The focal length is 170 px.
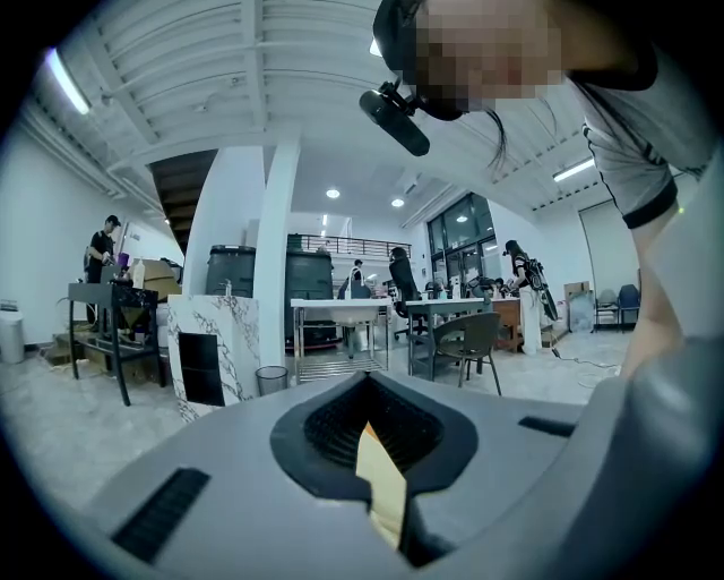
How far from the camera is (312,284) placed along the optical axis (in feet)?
5.49

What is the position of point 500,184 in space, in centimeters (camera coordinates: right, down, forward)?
(256.7, -190.0, 233.2)

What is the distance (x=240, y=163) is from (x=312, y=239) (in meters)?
5.07

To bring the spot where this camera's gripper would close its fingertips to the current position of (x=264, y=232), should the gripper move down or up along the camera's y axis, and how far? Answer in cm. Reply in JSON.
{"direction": "up", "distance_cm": 50.0}

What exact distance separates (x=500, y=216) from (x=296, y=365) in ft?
19.01

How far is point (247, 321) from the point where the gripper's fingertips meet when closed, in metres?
1.14

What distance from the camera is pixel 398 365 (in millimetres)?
1635

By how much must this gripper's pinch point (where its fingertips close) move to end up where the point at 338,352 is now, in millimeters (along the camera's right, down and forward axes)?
(-222, 571, 1428)

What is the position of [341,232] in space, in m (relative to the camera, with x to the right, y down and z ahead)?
(-0.905, -2.396, 7.307)

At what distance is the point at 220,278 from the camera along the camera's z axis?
4.421 feet

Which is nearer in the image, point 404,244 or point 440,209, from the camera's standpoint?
point 440,209

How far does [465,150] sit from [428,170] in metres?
0.66

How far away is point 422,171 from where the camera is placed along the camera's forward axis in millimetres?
2110

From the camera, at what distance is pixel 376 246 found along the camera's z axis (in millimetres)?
7625

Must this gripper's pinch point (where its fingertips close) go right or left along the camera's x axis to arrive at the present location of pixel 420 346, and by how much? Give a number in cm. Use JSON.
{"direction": "right", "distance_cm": 62.3}

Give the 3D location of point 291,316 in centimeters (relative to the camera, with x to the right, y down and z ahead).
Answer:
(-67.1, 28.5, 154.7)

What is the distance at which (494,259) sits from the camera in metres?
4.51

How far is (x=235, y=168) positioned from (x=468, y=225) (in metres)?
6.74

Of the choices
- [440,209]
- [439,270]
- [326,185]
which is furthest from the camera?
[439,270]

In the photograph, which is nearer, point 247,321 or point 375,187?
point 247,321

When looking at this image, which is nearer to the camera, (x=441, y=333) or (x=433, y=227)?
(x=441, y=333)

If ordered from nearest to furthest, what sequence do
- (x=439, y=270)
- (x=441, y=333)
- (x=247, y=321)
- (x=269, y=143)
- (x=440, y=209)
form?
1. (x=247, y=321)
2. (x=441, y=333)
3. (x=269, y=143)
4. (x=440, y=209)
5. (x=439, y=270)

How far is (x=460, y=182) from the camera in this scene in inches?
88.28

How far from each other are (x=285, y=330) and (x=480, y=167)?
355.5 centimetres

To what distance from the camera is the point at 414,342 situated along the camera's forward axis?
168.7 centimetres

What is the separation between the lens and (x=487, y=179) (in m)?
2.34

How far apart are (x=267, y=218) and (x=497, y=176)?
3527mm
